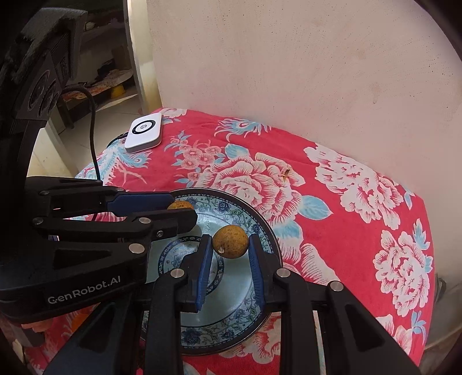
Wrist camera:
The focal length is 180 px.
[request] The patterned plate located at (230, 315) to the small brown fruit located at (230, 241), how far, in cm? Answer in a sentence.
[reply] The actual distance between the patterned plate located at (230, 315) and the small brown fruit located at (230, 241) is close to 6.1 centimeters.
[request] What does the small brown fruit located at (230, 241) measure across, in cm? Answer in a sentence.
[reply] From the image, the width of the small brown fruit located at (230, 241) is estimated at 2.3 centimeters.
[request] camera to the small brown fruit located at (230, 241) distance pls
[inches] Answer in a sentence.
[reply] Measured from the camera, the small brown fruit located at (230, 241) is 4.3 inches away.
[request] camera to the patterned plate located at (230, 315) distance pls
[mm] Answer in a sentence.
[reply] In this image, the depth of the patterned plate located at (230, 315) is roughly 111 millimeters.
